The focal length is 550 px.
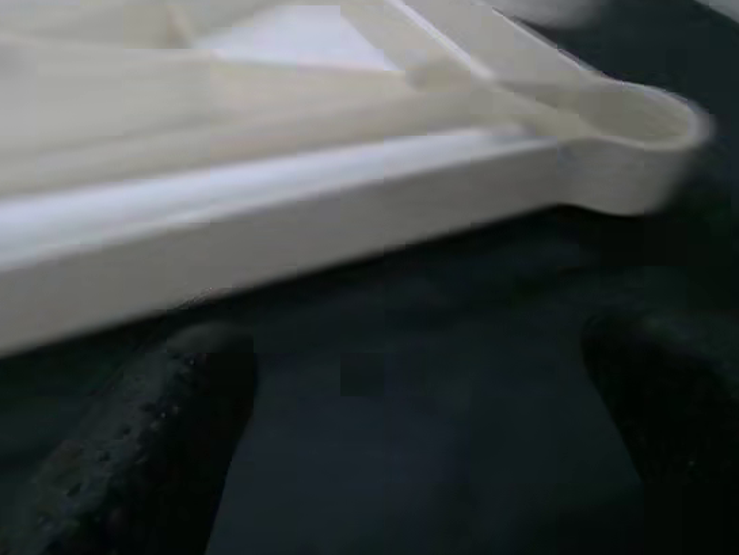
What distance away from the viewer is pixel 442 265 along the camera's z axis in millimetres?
195

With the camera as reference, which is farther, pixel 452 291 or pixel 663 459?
pixel 452 291

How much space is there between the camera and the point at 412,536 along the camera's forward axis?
0.411 feet

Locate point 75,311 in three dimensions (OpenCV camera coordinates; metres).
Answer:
(-0.087, 0.010, 0.165)

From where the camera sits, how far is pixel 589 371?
9.9 cm

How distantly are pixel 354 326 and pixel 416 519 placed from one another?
0.06 metres

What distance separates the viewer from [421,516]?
0.422 feet

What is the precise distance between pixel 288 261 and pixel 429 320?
0.164 feet

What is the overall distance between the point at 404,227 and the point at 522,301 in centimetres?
4.7

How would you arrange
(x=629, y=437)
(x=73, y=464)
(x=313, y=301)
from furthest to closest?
(x=313, y=301), (x=629, y=437), (x=73, y=464)

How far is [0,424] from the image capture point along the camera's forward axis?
0.15m

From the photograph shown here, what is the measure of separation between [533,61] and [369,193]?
0.406 feet

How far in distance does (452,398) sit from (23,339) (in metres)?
0.13

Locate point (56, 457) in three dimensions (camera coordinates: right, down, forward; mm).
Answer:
(-35, 20, 62)

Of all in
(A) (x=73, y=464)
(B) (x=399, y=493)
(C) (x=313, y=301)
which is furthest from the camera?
(C) (x=313, y=301)

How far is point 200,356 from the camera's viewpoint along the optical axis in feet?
0.26

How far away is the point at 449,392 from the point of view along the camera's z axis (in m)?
0.15

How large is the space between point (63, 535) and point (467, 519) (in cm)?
9.6

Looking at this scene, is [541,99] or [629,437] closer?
[629,437]

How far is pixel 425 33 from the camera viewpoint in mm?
296

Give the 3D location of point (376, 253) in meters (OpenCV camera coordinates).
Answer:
(0.003, -0.009, 0.196)

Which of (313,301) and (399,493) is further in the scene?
(313,301)

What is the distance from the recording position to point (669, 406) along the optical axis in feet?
0.24
